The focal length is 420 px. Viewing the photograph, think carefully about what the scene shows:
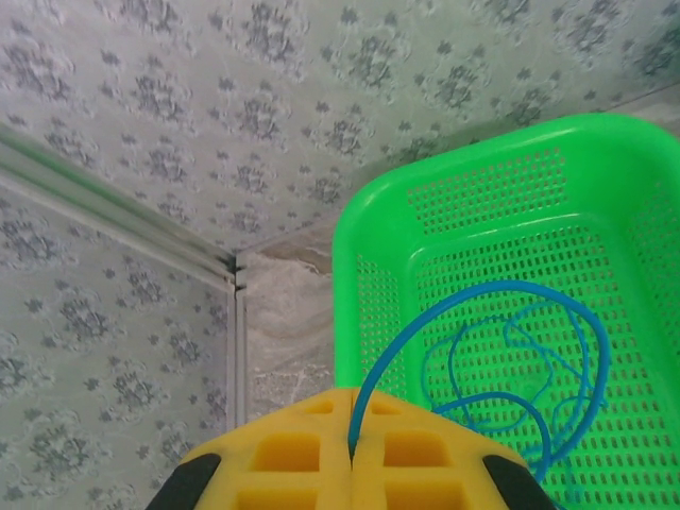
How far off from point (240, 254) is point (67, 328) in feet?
0.787

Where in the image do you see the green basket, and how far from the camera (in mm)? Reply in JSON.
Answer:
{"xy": [361, 228], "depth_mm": 380}

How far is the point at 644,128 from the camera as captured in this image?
11.44 inches

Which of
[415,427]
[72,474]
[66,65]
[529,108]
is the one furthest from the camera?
[529,108]

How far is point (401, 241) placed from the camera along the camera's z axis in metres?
0.418

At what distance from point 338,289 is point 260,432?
0.925ft

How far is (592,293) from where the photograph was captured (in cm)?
34.7

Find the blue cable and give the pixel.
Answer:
[499,284]

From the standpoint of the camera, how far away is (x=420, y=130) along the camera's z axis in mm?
422

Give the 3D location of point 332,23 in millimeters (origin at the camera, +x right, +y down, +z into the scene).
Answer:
(-10, -175, 313)

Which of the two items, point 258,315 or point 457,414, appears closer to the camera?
point 457,414

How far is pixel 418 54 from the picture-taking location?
0.345 meters

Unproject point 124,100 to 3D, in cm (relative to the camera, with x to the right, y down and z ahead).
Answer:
(-18.7, -13.2, 35.0)

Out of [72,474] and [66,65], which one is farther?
[72,474]

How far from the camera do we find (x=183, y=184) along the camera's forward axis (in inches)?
17.75

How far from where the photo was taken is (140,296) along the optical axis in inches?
18.41

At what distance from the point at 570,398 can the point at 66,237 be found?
0.476 metres

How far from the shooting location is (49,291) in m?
0.376

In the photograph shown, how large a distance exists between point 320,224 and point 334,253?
15.6cm
